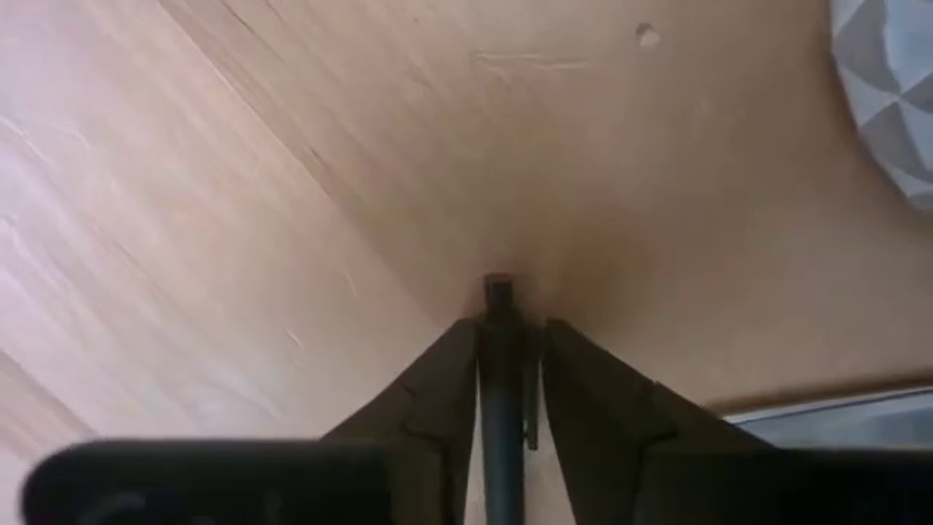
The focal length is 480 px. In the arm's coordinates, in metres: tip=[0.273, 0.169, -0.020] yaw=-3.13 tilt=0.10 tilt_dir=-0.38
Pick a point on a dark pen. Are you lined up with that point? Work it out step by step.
Dark pen: pixel (500, 382)
Going straight down, the gripper lands at: (512, 342)
Offset right in the picture ≈ -0.002 m
Offset up in the picture ≈ -0.001 m
Picture right, in the arm's axes = (cos(yaw), sin(yaw)) = (cos(-3.13), sin(-3.13)) = (-1.000, -0.012)
Picture up, in the arm's axes = (-sin(yaw), cos(yaw)) = (0.012, -1.000)
Move = offset right × picture right + offset up × picture up = -0.002 × (-1.000, -0.012) + (-0.001) × (0.012, -1.000) = (0.002, 0.001) m
Goal = tip + move = (0.273, 0.169) + (0.002, 0.001) = (0.275, 0.170) m
Distance to move = √(0.002² + 0.001²) = 0.002 m
Lined up (within 0.02 m)? 0.002 < 0.02, so yes
